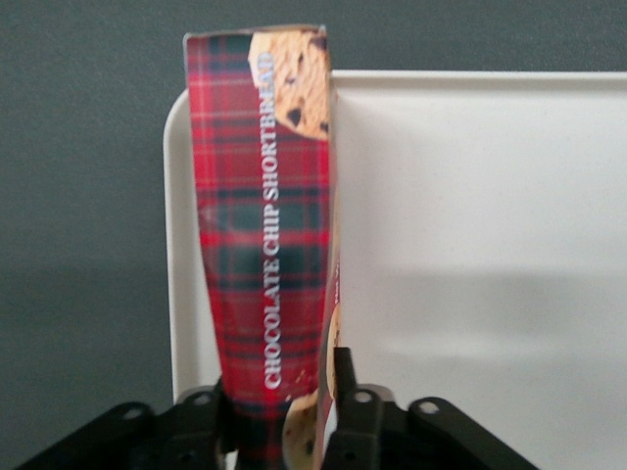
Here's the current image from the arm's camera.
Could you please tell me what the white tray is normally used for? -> Holding or carrying items.
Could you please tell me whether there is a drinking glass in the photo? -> No, there isn't.
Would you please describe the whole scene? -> A black gripper is at the bottom of the view, with a red tartan box of chocolate chip shortbread between its jaws. Behind the box is a white tray with rounded corners, resting on a dark grey-green surface.
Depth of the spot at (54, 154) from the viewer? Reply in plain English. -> The depth of the spot at (54, 154) is 20.1 cm.
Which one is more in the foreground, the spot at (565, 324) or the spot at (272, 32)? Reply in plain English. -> Of the two, the spot at (565, 324) and the spot at (272, 32), the one nearest the camera is the spot at (272, 32).
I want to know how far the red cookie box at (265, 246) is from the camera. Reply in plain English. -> The red cookie box at (265, 246) is at a depth of 9.7 cm.
